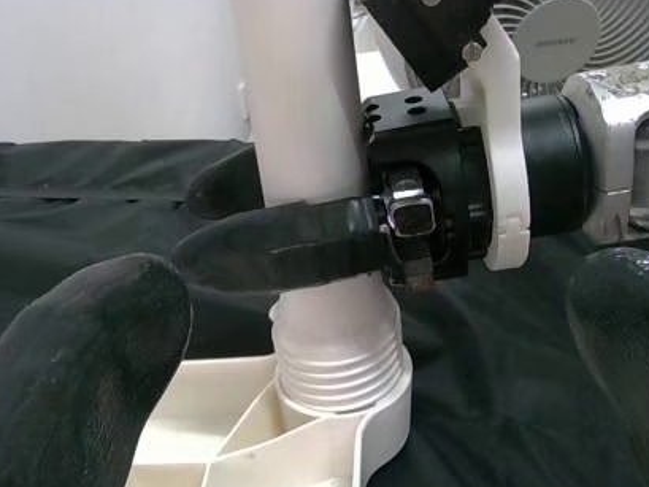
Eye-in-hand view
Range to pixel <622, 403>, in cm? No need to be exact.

~9cm.

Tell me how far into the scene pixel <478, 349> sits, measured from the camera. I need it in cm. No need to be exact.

~30cm.

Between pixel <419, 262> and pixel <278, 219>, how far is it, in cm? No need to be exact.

~5cm.

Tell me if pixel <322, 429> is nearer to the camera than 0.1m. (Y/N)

N.

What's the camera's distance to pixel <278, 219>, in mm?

~193mm.

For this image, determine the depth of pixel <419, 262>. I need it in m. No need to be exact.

~0.20m.

